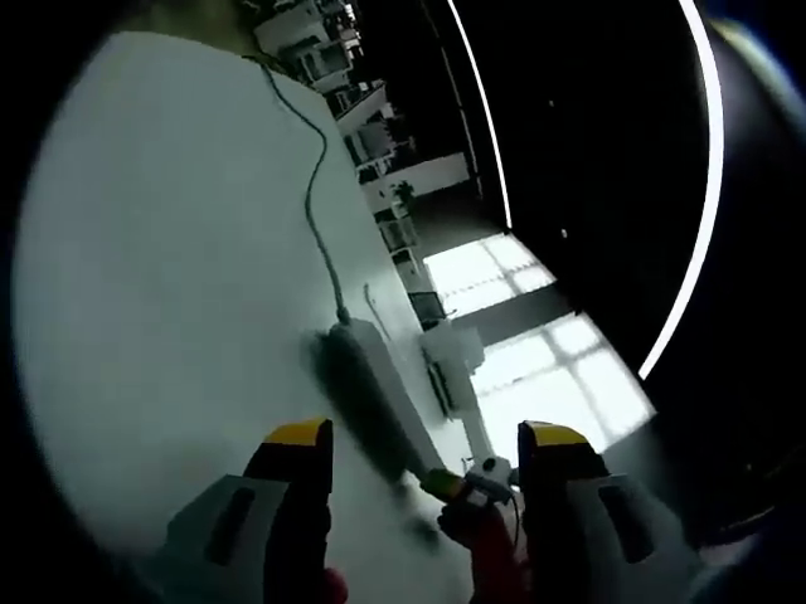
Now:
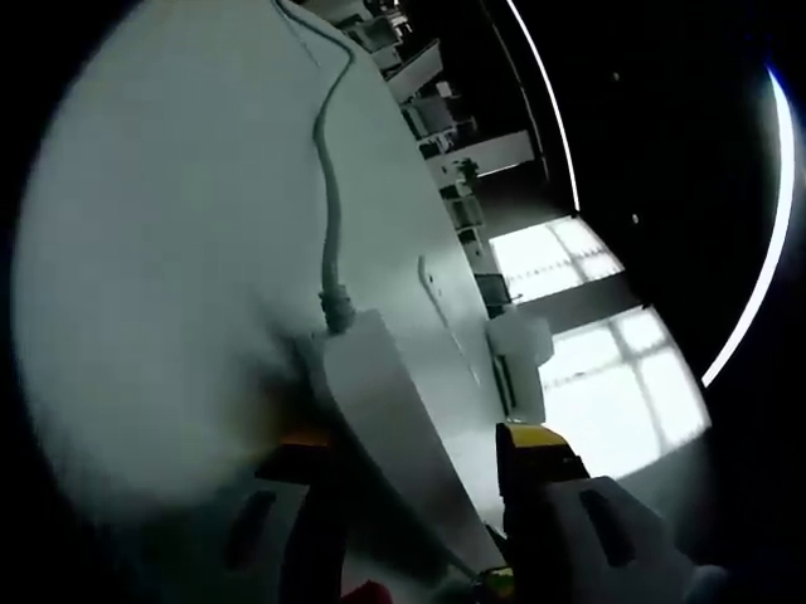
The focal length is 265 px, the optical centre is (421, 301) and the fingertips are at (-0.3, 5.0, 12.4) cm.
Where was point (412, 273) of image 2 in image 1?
[361, 296]
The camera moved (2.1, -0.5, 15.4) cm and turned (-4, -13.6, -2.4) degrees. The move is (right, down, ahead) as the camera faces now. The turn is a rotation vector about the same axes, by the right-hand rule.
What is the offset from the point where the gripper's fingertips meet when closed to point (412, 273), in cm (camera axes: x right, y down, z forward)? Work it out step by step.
In image 1: (361, 296)
Lens distortion: too large to triangulate
Depth ≈ 30.4 cm
Right of the camera = (x - centre x) * depth / focal length = (412 - 421) * 30.4 / 265 = -1.0 cm
Down from the camera = (y - centre y) * depth / focal length = (273 - 301) * 30.4 / 265 = -3.2 cm
Offset = (right, down, depth) - fingertips = (-1.0, -3.2, 30.4) - (-0.3, 5.0, 12.4) = (-0.7, -8.2, 18.0) cm
Between the fingers? no
